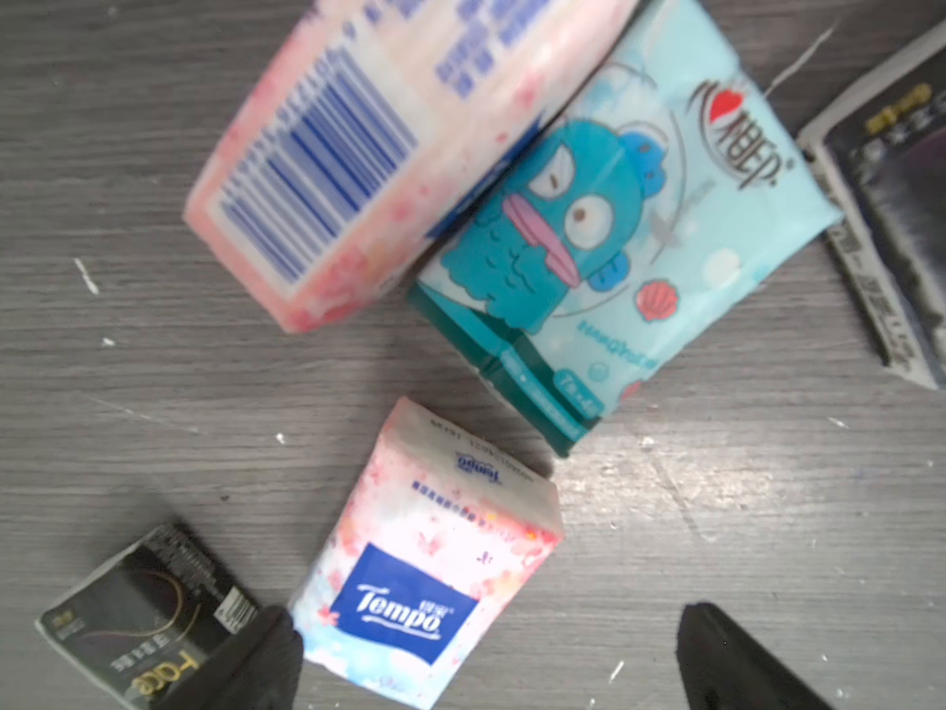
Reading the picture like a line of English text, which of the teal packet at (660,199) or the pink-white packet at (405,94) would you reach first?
The pink-white packet
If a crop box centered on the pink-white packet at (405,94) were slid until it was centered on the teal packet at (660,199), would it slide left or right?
Right
